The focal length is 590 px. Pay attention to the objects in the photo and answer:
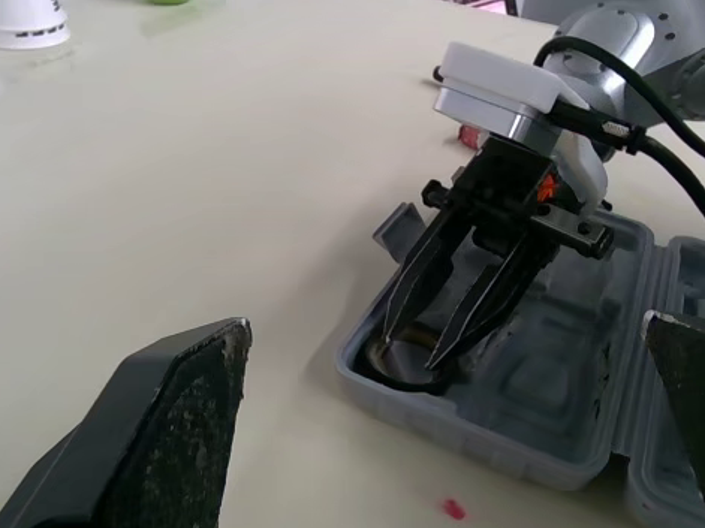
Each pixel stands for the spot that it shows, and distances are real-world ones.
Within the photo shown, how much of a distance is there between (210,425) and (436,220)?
205 millimetres

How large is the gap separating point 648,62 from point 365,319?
0.18 m

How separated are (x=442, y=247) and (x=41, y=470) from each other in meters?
0.22

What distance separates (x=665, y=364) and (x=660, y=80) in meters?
0.23

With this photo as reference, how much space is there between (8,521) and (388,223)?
0.25 meters

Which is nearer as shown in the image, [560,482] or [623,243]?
[560,482]

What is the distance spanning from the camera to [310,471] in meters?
0.22

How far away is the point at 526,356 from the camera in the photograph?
262 mm

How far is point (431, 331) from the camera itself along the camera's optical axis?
0.867ft

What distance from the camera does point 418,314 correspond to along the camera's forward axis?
269mm

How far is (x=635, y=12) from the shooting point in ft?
0.92

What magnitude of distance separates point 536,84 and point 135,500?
0.634 feet

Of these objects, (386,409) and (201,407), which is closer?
(201,407)

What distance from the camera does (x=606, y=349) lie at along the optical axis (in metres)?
0.26

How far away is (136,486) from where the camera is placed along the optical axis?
6.3 centimetres

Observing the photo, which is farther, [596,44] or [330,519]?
[596,44]

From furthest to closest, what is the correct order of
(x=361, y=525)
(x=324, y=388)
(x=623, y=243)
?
(x=623, y=243)
(x=324, y=388)
(x=361, y=525)

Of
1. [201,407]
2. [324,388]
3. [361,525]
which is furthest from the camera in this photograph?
[324,388]

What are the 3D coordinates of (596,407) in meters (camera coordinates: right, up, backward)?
(0.102, -0.060, -0.239)

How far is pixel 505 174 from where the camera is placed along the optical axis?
0.25 metres

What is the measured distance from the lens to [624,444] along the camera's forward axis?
21.4 centimetres

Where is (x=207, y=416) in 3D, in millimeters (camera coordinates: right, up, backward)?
(-20, -21, -83)

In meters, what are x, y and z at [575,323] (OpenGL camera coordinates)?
(0.108, -0.029, -0.280)
